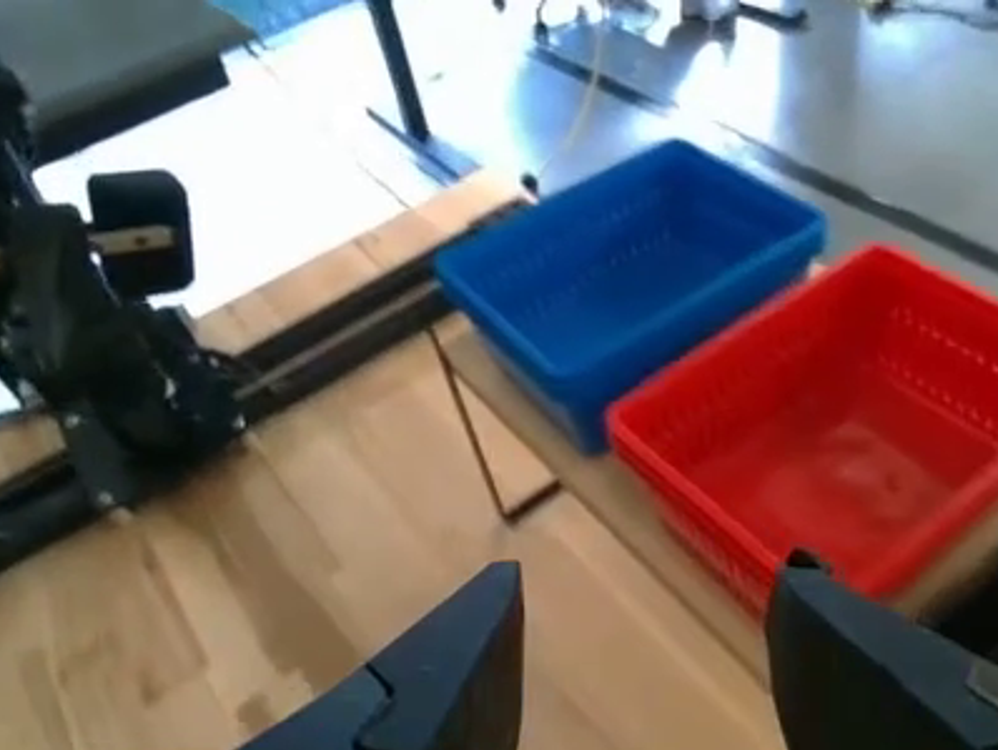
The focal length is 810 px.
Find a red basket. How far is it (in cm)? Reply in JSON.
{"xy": [851, 422], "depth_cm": 36.8}
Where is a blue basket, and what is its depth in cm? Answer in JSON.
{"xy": [618, 274], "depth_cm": 46.9}
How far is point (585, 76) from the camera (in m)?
2.919
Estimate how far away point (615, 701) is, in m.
0.460
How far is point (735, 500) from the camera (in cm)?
35.1
